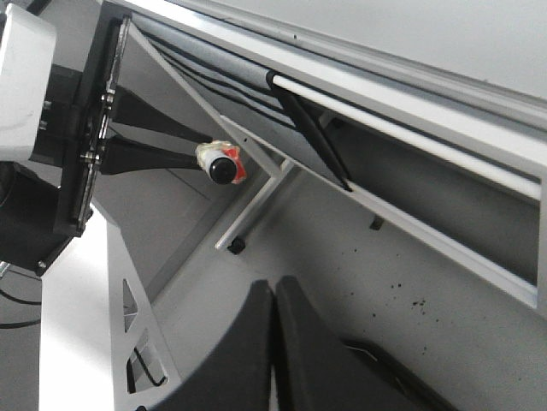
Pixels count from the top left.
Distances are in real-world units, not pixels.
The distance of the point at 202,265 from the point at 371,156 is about 0.65 metres.
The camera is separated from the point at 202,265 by 1.39 metres.
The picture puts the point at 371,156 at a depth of 1.23 metres.
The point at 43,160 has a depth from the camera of 0.27 metres.
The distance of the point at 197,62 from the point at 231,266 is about 0.82 metres.
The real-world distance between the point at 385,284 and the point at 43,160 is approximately 0.96 metres.
